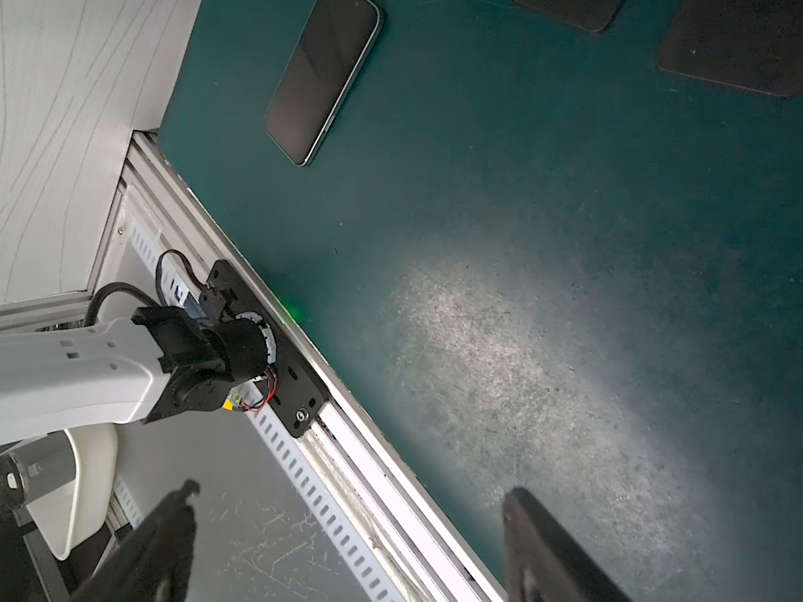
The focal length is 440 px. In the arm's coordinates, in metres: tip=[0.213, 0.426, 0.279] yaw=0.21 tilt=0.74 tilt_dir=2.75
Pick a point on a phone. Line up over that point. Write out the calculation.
Phone: at (344, 20)
Spot straight below the gripper: (571, 318)
Error right in the image: about -0.177 m
Error up in the image: about 0.225 m
Image right, in the arm's axes = (cos(yaw), sin(yaw)) = (cos(0.21), sin(0.21)) = (0.978, 0.208)
Image up, in the arm's axes = (-sin(yaw), cos(yaw)) = (-0.208, 0.978)
Move = error right * image right + error up * image up = -0.177 * (0.978, 0.208) + 0.225 * (-0.208, 0.978) = (-0.220, 0.183) m
Target = tip + move = (0.213, 0.426) + (-0.220, 0.183) = (-0.007, 0.609) m
Distance to move = sqrt((-0.220)^2 + 0.183^2) = 0.286 m
Already lined up (within 0.02 m)? 0.286 >= 0.02, so no
